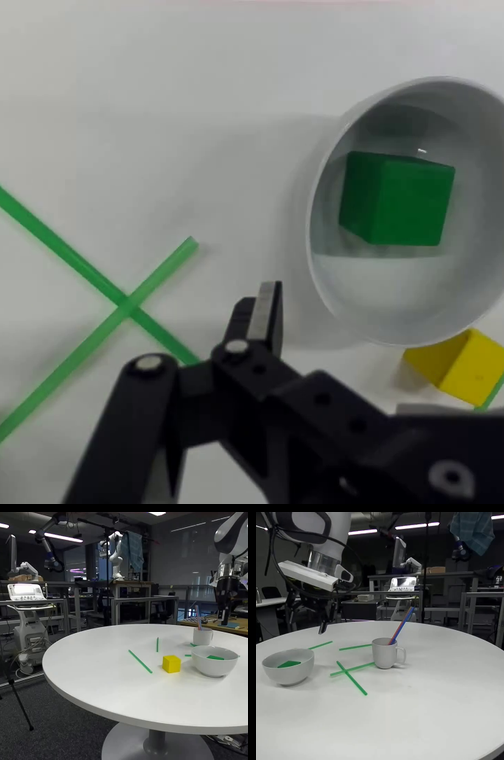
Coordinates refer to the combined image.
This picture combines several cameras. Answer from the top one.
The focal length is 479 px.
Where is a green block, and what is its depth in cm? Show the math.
Position in the image: (413, 203)
Edges: (341, 194), (448, 208)
Apparent span = √((448 - 341)² + (208 - 194)²) = 108 px
Real span ≈ 6.9 cm
Depth = focal length × real span / apparent span = 479 × 6.9 / 108 = 30.6 cm
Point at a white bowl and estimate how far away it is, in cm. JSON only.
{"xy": [409, 302], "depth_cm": 34.9}
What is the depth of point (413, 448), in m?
0.075
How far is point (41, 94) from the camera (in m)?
0.256
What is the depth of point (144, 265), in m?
0.298
